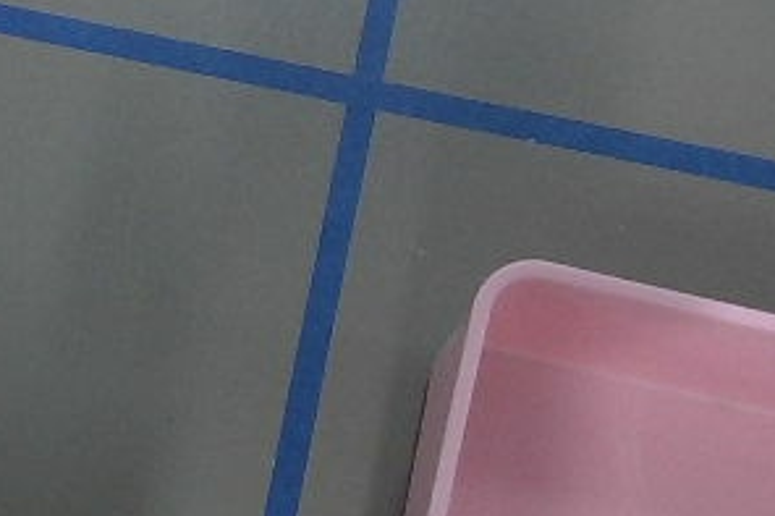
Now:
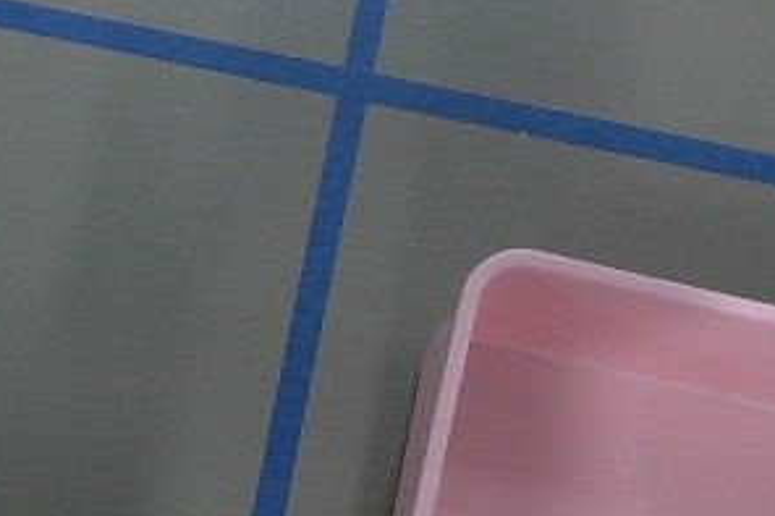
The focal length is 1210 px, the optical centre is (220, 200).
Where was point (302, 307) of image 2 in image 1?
[311, 314]
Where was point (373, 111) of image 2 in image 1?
[381, 118]
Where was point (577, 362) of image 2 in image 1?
[585, 369]
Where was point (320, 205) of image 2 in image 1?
[329, 213]
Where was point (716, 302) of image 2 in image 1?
[725, 313]
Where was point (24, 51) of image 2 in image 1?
[34, 59]
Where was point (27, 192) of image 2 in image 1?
[37, 200]
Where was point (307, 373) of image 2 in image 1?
[316, 380]
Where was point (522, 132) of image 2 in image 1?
[530, 139]
